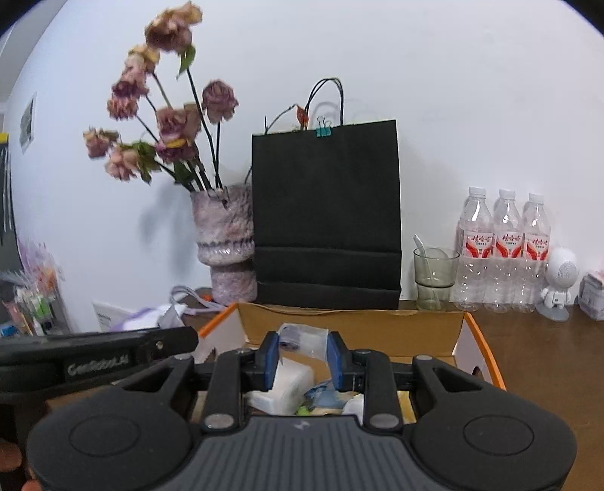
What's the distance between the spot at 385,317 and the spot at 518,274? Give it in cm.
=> 30.7 cm.
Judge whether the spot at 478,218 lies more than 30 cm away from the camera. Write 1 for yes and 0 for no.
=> 1
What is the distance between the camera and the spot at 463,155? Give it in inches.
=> 16.7 in.
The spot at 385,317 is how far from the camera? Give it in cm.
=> 35.0 cm.
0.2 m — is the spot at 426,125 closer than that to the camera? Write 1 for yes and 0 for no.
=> 0
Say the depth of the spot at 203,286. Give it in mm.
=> 733 mm.
